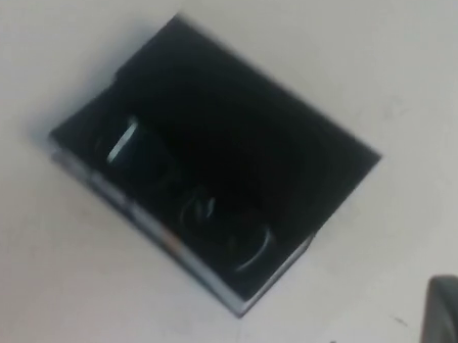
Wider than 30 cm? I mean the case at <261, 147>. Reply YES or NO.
NO.
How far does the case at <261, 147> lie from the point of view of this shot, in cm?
38.3 cm.
